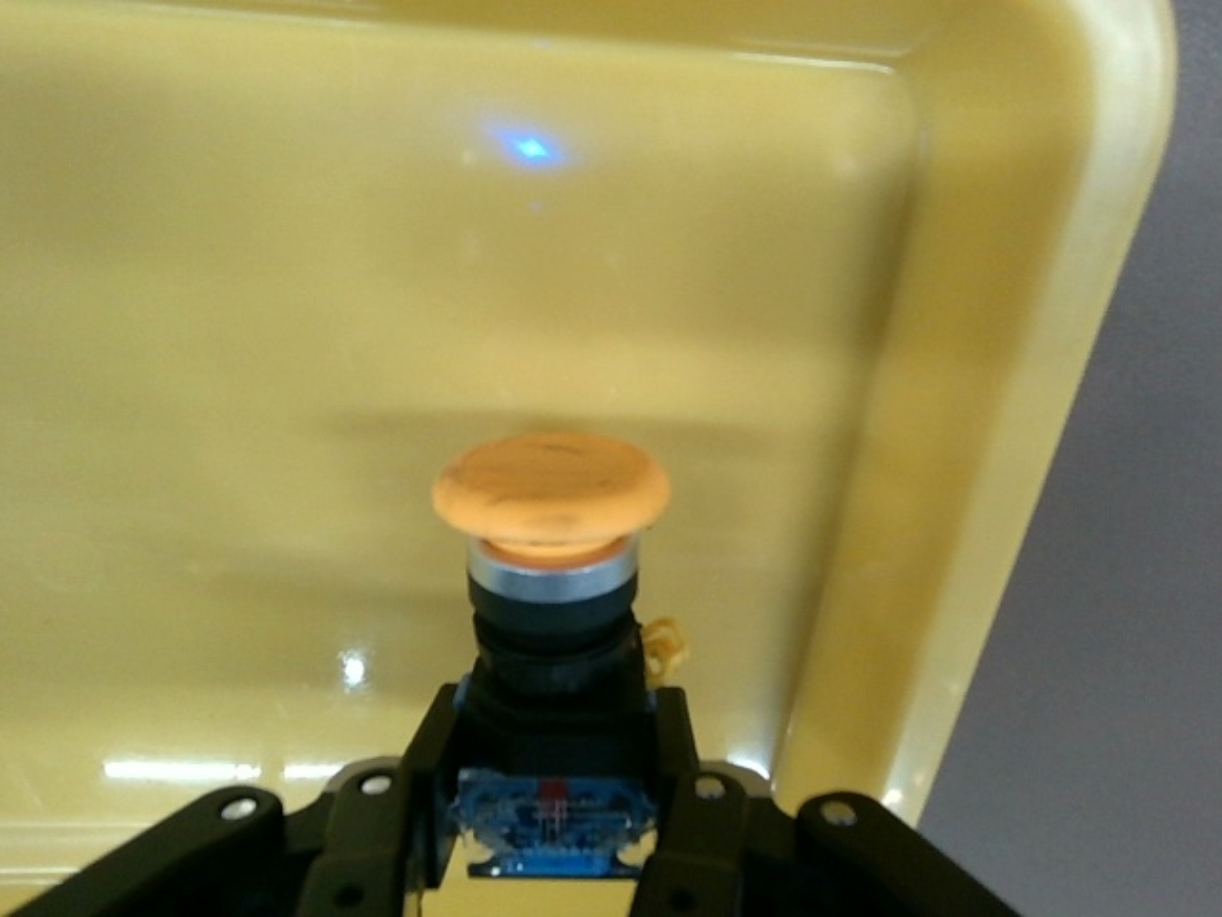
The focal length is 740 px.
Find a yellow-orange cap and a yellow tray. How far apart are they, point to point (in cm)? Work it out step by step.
Yellow-orange cap: pixel (541, 495), depth ≈ 11.9 cm
Yellow tray: pixel (795, 247), depth ≈ 14.1 cm
Offset in the image plane ≈ 6.5 cm
Depth offset = 14.1 − 11.9 = 2.2 cm
Total distance = √(offset in the image plane² + depth offset²) = √(6.5² + 2.2²) = 6.9 cm
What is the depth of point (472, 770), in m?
0.13
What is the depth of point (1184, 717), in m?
0.20
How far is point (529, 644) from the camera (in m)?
0.12
